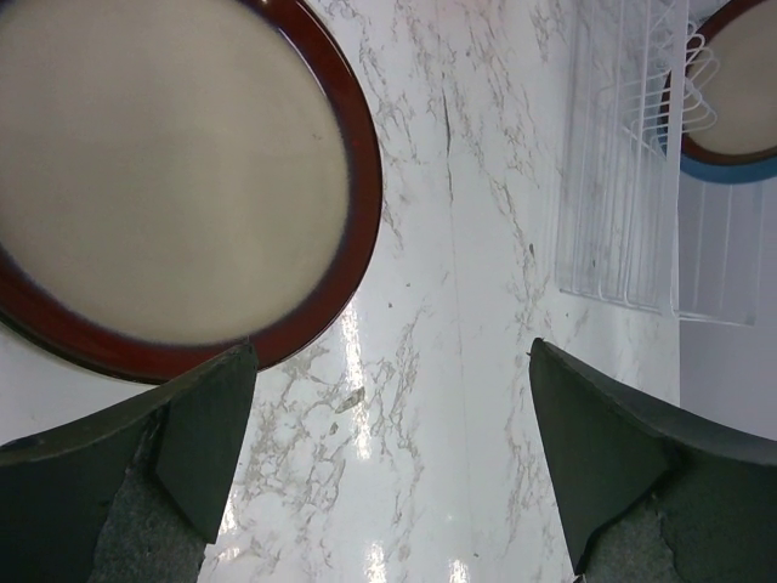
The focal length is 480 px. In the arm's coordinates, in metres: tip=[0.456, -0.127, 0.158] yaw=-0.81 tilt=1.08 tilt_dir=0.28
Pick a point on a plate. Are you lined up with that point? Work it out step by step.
Plate: pixel (192, 188)
Spot straight below the gripper: (242, 335)
Error right in the picture: about -0.023 m
Error up in the picture: about 0.072 m
Picture right, in the arm's axes = (cos(yaw), sin(yaw)) = (cos(-0.81), sin(-0.81)) = (0.689, -0.724)
Picture up, in the arm's axes = (-sin(yaw), cos(yaw)) = (0.724, 0.689)
Move = error right * picture right + error up * picture up = -0.023 * (0.689, -0.724) + 0.072 * (0.724, 0.689) = (0.036, 0.066) m
New position = tip + move = (0.456, -0.127) + (0.036, 0.066) = (0.492, -0.061) m
Length of the move = sqrt(0.036^2 + 0.066^2) = 0.075 m
Lined up (within 0.02 m)? 0.075 >= 0.02, so no
